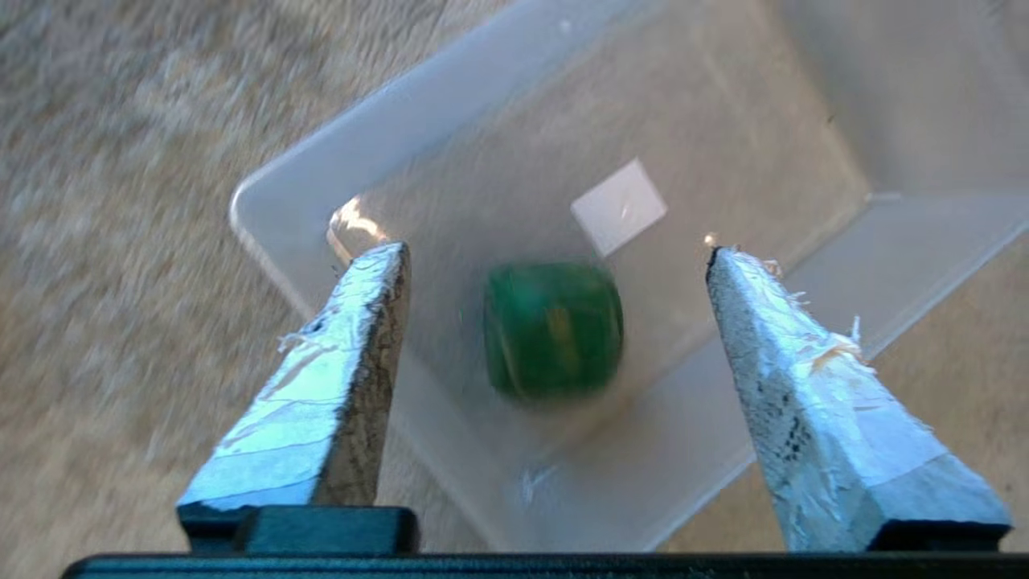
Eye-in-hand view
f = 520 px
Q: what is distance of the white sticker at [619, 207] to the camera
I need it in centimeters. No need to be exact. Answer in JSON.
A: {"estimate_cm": 25}
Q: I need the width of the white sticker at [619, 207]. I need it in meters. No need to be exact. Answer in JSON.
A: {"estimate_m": 0.04}
